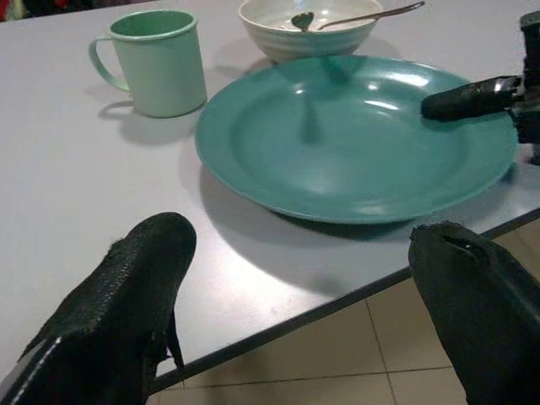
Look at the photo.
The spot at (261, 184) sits 10 inches from the camera.
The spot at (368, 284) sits 8 inches from the camera.
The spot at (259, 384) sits 32 inches from the camera.
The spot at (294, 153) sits 11 inches from the camera.
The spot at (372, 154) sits 11 inches from the camera.
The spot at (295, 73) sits 14 inches from the camera.
